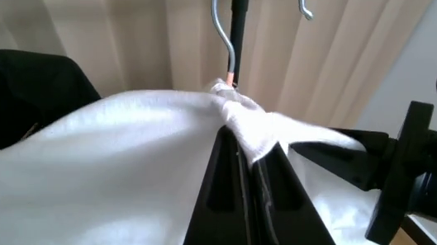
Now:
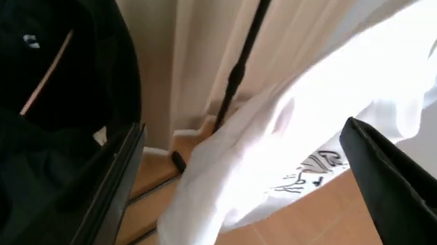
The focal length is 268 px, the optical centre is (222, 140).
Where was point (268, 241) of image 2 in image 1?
out of view
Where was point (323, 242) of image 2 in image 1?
out of view
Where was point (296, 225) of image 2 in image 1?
out of view
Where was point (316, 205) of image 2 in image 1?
out of view
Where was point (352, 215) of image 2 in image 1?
out of view
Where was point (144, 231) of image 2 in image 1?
out of view
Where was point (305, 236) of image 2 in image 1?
out of view
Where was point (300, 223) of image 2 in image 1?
out of view
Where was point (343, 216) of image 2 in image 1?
out of view
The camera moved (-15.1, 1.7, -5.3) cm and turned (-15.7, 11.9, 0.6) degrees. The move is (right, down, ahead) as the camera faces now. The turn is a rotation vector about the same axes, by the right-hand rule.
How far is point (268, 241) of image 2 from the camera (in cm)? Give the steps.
Same point in image 1: out of view, so can't triangulate
Depth by eye ≈ 123.0 cm
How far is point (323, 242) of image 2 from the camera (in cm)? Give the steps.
Same point in image 1: out of view, so can't triangulate
Depth by eye ≈ 126.8 cm
